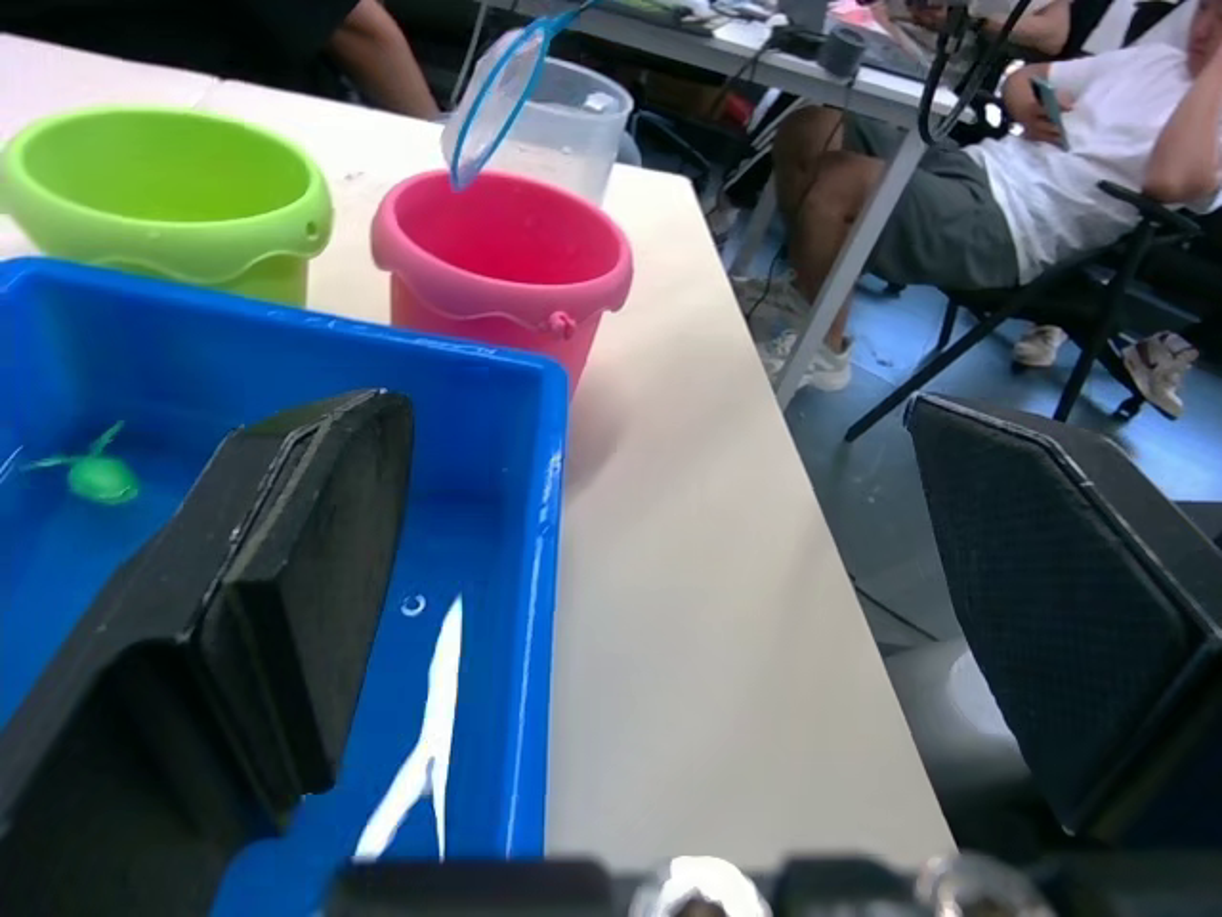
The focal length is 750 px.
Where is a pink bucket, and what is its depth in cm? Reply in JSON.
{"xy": [510, 262], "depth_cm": 35.8}
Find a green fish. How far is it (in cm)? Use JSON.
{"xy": [100, 478], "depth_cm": 25.5}
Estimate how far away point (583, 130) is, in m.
0.42
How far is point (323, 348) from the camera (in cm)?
26.0
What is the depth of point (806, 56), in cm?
103.6
